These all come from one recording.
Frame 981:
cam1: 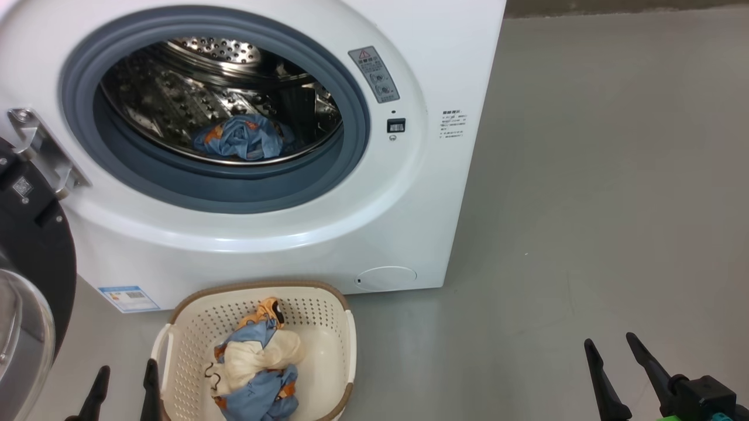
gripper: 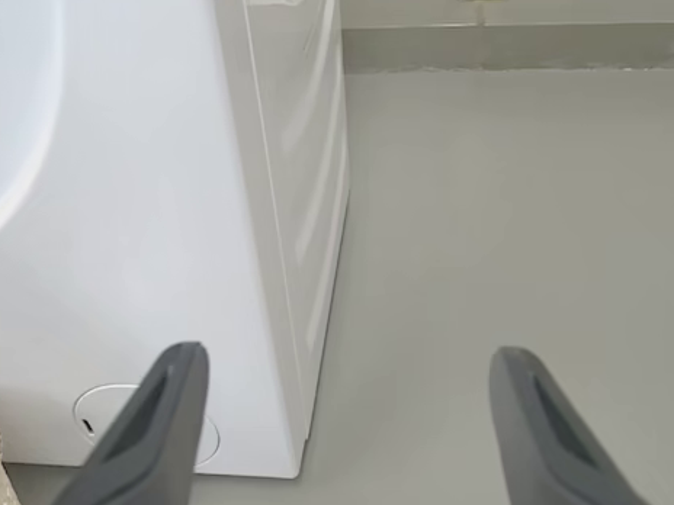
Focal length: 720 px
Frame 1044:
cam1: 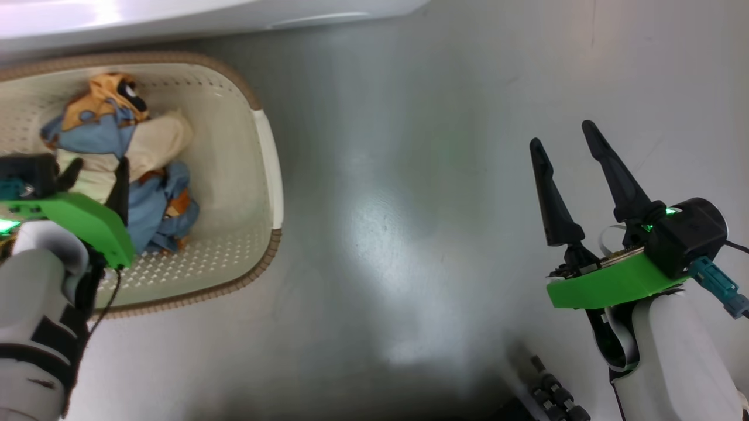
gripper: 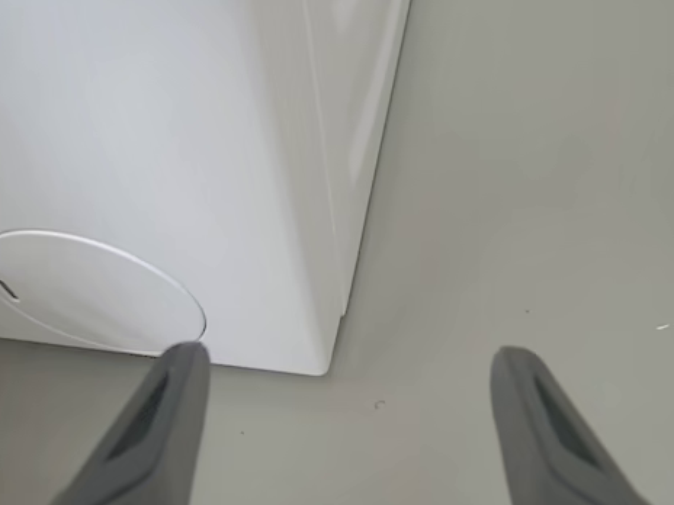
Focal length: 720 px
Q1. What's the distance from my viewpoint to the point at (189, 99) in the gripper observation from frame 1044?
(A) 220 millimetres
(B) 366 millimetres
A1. (A) 220 millimetres

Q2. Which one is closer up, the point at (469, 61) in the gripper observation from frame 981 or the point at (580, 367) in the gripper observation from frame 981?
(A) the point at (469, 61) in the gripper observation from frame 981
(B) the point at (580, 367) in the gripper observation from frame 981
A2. (B) the point at (580, 367) in the gripper observation from frame 981

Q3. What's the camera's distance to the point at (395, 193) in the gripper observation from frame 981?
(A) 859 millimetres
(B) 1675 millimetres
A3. (A) 859 millimetres

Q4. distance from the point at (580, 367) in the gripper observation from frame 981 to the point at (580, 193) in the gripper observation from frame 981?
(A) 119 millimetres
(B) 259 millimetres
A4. (B) 259 millimetres

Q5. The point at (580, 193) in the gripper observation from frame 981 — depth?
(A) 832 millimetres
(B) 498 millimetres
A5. (A) 832 millimetres

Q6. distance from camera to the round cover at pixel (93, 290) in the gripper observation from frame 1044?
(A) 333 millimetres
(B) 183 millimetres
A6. (A) 333 millimetres

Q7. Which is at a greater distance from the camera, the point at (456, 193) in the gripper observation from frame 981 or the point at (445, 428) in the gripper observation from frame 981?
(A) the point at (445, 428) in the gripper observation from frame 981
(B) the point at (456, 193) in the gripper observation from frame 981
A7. (B) the point at (456, 193) in the gripper observation from frame 981

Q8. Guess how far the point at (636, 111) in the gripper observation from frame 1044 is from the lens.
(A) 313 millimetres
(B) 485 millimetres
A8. (B) 485 millimetres

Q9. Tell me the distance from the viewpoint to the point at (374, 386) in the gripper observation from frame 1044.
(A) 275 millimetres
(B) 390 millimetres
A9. (B) 390 millimetres

